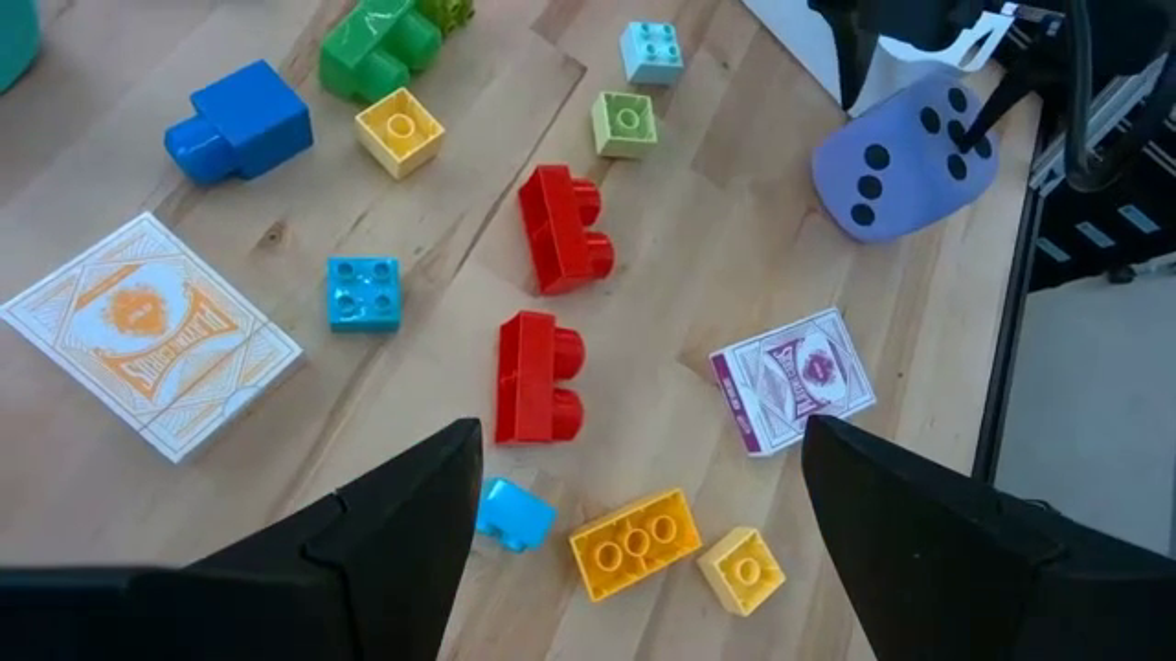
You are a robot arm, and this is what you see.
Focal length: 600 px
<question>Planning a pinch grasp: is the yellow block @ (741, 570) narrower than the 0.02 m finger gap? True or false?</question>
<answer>False</answer>
